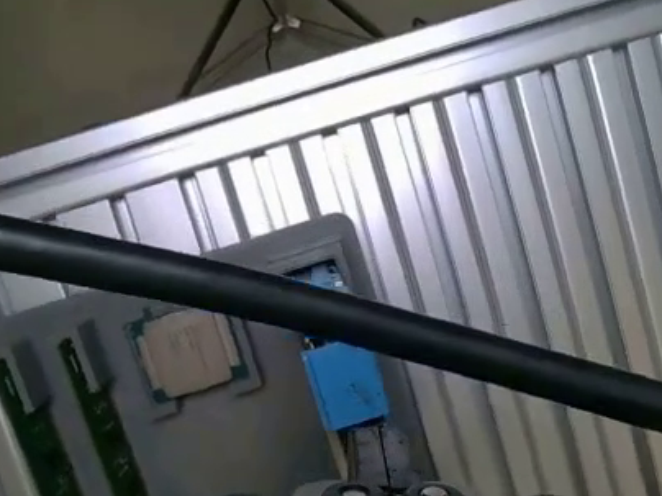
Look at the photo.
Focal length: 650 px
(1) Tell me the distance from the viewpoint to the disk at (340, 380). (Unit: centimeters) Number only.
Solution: 18.9
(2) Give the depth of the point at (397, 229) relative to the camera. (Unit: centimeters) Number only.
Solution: 35.1
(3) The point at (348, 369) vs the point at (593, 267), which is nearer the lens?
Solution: point at (348, 369)
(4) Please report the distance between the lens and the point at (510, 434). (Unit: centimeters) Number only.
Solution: 35.7
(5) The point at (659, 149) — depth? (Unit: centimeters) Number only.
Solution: 35.1
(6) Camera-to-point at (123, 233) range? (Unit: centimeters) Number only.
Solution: 35.1
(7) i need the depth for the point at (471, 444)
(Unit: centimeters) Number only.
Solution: 35.7
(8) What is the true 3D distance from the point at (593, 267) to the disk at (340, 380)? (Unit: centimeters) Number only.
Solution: 21.9
